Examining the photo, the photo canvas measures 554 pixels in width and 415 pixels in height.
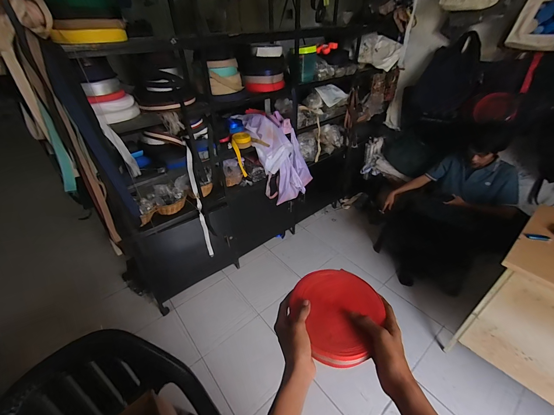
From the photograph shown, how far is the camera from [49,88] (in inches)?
31.42

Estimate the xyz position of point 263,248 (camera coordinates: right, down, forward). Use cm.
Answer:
(-10.5, 33.4, 204.3)

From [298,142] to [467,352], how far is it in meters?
1.528

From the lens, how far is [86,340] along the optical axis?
0.863 m

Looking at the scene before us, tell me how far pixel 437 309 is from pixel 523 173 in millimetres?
1074

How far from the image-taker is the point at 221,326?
1.560m

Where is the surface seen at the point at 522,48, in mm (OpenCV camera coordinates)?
(1324, -856, 1367)

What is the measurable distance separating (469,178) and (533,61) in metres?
0.677

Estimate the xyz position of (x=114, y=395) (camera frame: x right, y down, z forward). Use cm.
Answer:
(-55.8, 64.4, 86.9)

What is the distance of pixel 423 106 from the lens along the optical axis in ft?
6.307

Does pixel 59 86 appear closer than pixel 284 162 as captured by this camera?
Yes

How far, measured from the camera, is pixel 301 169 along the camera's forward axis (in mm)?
1743

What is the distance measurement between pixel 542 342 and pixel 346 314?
45.22 inches

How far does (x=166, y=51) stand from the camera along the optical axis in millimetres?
1038

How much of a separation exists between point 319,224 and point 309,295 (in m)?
1.729

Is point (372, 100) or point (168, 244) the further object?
point (372, 100)

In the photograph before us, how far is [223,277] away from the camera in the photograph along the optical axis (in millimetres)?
1866

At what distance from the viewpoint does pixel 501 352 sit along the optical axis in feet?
3.734

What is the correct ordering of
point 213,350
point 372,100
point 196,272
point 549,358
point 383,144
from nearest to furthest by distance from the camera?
point 549,358 < point 213,350 < point 196,272 < point 372,100 < point 383,144

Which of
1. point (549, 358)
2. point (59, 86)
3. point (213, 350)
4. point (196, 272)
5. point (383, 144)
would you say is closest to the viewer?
point (59, 86)

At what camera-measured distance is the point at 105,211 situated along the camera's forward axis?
1.067 meters

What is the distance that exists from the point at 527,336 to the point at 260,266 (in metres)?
1.444

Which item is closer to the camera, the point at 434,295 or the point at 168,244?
the point at 168,244
